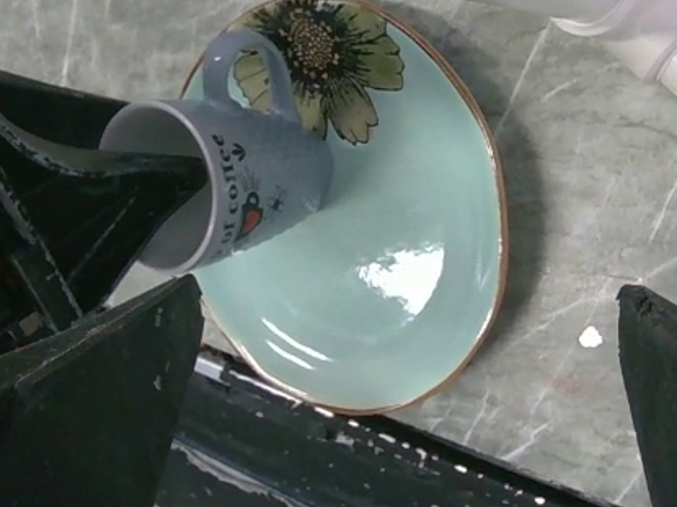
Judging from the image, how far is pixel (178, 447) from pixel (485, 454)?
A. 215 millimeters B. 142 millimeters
A
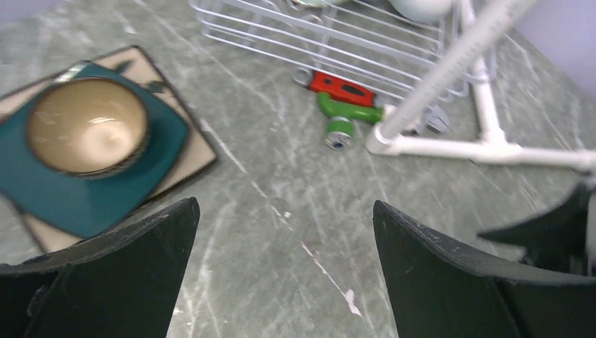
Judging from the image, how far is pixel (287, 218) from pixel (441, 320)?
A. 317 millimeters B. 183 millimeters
A
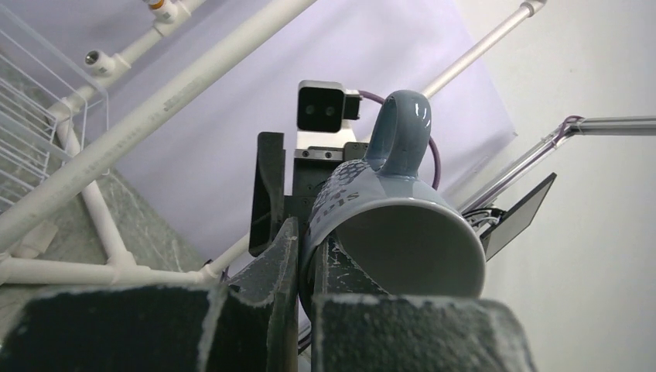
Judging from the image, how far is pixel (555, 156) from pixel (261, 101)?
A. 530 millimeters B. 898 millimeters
B
